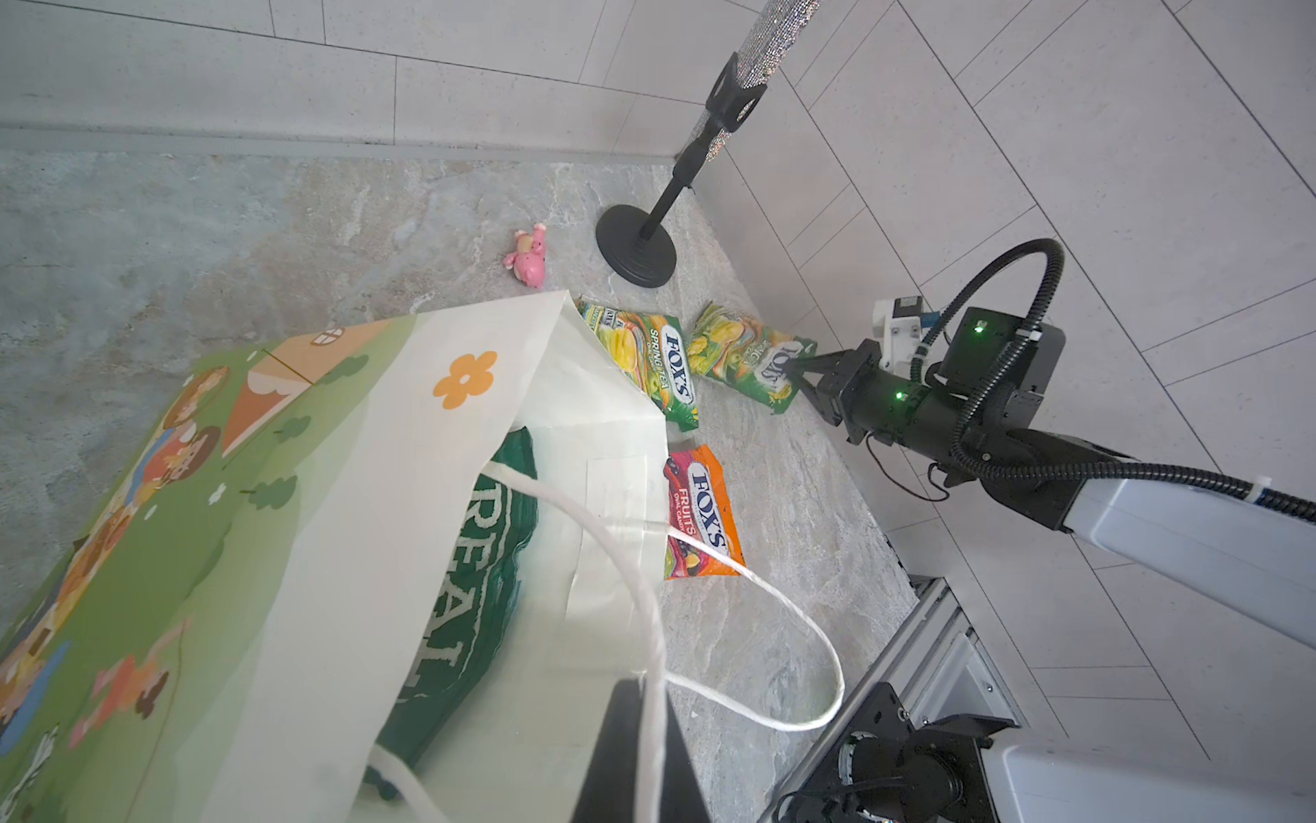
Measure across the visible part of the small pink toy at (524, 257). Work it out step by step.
True size ~ 5.6 cm
Edges: (524, 231), (524, 282)
Size in pixels = 282 - 231 = 51 px
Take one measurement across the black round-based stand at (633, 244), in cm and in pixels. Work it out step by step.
True size ~ 11.6 cm
Edges: (602, 216), (670, 277)
Size in pixels = sqrt((670 - 602)**2 + (277 - 216)**2) = 91 px
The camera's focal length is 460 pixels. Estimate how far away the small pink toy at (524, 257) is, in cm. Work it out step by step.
Distance from the camera = focal length * true size / size in pixels = 460 * 5.6 / 51 = 50.5 cm
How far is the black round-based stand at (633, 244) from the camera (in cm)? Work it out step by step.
Distance from the camera = focal length * true size / size in pixels = 460 * 11.6 / 91 = 58.6 cm
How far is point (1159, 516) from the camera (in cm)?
29.7
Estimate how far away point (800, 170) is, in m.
0.665
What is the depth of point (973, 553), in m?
0.643
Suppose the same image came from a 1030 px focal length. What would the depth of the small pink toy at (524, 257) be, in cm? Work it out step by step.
Distance from the camera = focal length * true size / size in pixels = 1030 * 5.6 / 51 = 113.1 cm
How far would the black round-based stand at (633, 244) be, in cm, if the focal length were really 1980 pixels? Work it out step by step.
Distance from the camera = focal length * true size / size in pixels = 1980 * 11.6 / 91 = 252.4 cm
